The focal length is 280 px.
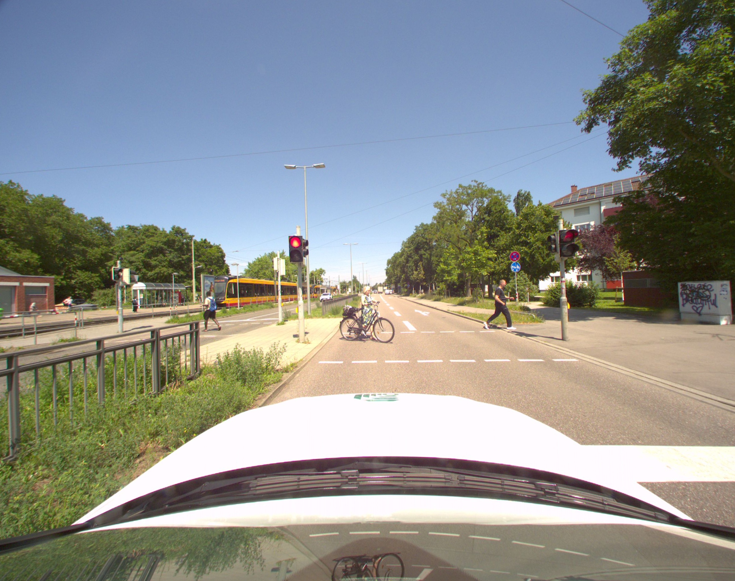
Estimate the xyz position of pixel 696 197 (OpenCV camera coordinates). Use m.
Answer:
(13.22, -3.70, 11.22)

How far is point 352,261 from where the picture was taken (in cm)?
4205

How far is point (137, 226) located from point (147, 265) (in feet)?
25.4

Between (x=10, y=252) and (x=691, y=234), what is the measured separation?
75.7 metres

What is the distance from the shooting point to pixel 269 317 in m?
18.4

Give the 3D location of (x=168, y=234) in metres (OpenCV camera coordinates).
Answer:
(-38.69, -10.19, 51.98)

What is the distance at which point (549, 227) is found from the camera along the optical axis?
27.1 m

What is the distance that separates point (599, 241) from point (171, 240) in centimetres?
6723

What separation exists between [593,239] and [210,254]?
71195 mm

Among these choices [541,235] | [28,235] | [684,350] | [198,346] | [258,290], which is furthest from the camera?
[28,235]

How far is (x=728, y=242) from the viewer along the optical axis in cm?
958

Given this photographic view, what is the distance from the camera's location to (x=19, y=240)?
44157 mm

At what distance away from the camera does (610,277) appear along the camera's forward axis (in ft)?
106

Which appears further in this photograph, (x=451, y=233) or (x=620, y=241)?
(x=451, y=233)

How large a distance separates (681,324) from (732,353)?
4785 millimetres

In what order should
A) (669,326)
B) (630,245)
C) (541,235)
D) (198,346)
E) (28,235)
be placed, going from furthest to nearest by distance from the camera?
1. (28,235)
2. (541,235)
3. (630,245)
4. (669,326)
5. (198,346)

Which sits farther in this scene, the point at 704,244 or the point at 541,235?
the point at 541,235

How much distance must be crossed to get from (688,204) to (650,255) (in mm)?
2058

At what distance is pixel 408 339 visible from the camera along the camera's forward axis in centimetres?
849

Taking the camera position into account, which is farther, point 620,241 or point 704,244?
point 620,241

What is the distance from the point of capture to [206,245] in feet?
241

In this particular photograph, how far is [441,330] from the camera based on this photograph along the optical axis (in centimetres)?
1029

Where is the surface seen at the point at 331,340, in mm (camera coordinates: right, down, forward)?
(-1237, 1547, 8274)
